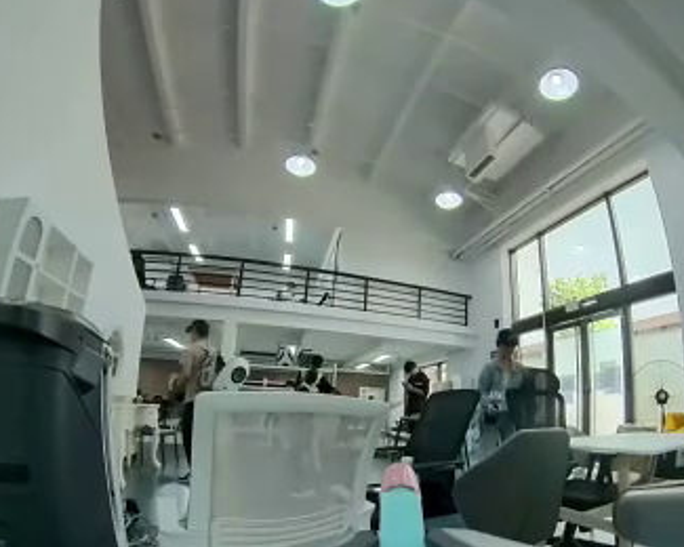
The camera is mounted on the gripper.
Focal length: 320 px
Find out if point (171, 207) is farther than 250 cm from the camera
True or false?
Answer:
True.
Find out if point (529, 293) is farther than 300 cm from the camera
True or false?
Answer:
True.
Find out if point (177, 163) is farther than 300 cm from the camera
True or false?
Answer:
True.
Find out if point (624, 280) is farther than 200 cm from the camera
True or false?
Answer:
True.
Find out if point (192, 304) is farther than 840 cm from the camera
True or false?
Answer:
False.
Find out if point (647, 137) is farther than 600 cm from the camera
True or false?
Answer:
False.
